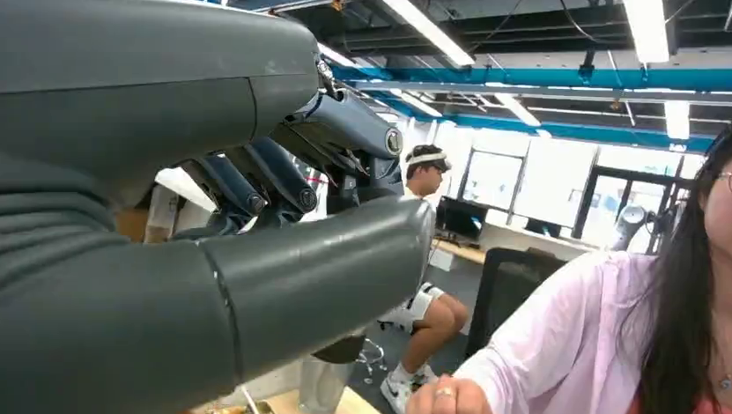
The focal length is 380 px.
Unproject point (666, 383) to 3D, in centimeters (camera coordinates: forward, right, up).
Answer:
(51.5, 40.9, -24.1)

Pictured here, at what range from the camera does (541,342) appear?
1.961ft

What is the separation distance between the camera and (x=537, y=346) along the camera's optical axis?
1.963 ft

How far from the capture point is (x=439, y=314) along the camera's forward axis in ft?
6.370

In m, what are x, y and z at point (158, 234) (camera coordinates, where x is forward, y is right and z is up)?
(0.975, -0.530, -0.071)

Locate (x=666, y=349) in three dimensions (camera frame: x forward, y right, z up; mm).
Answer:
(522, 415, -196)

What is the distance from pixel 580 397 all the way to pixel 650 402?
0.085m

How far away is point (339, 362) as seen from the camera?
1.682 ft

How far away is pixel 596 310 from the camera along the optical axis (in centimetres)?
57.5

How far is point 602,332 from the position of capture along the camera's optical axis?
56.1cm

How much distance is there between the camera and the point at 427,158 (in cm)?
198.9

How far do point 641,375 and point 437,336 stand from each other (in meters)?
1.498

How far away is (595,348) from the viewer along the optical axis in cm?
56.7

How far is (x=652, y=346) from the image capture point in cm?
53.3
